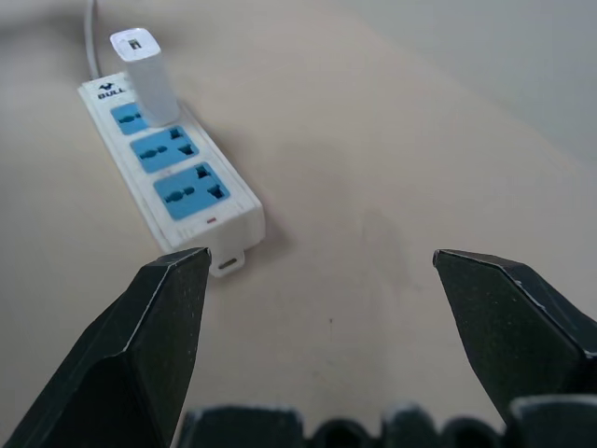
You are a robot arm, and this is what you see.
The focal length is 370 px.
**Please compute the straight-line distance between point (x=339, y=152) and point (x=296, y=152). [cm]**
Roughly 3.2 cm in a straight line.

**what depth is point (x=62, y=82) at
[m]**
Roughly 0.318 m from the viewpoint.

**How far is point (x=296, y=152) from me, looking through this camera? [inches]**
It's roughly 10.6 in from the lens.

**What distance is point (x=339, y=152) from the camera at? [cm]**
27.2 cm from the camera.

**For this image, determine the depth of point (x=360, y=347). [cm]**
The camera is 17.7 cm from point (x=360, y=347).

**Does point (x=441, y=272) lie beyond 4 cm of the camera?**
yes

